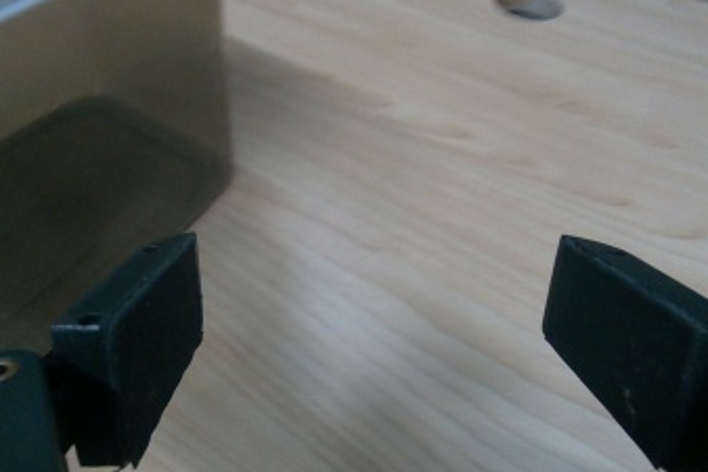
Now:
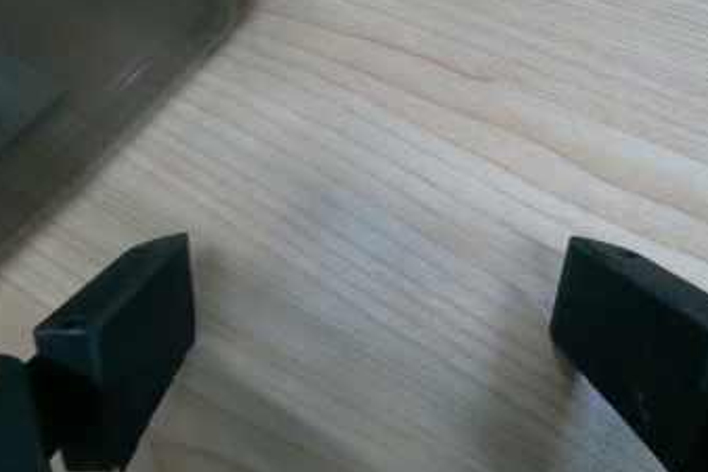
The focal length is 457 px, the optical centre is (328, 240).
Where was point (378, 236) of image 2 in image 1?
[284, 359]
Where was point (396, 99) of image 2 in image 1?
[313, 260]
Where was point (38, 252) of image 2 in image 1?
hidden
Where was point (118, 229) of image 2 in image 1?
hidden
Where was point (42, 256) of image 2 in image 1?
hidden
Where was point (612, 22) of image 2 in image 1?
[473, 207]
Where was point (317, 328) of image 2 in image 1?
[235, 419]
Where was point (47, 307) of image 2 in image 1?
hidden
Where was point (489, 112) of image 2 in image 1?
[374, 273]
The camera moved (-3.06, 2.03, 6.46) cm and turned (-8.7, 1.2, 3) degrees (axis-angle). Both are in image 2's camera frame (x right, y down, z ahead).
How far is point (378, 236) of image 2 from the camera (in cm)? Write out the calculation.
In image 1: (284, 359)
Lens distortion: small
With the camera's turn undone = (284, 359) rotated by (8.7, -1.2, -3) degrees = (280, 290)
Disparity in x = 280 - 378 = -98 px
Pixels from centre = 280 - 328 = -48 px
Depth = (focal length * move right - pixels from centre * move ahead) / disparity = (457 * (-3.06) - (-48) * 6.46) / (-98) = (-1398.42 - (-310.08)) / (-98) = -1088.34 / (-98) = 11.1 cm
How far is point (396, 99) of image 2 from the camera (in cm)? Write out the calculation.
In image 1: (313, 260)
Lens distortion: small
With the camera's turn undone = (313, 260) rotated by (8.7, -1.2, -3) degrees = (303, 191)
Disparity in x = 303 - 396 = -93 px
Pixels from centre = 303 - 328 = -25 px
Depth = (focal length * move right - pixels from centre * move ahead) / disparity = (457 * (-3.06) - (-25) * 6.46) / (-93) = (-1398.42 - (-161.5)) / (-93) = -1236.92 / (-93) = 13.3 cm
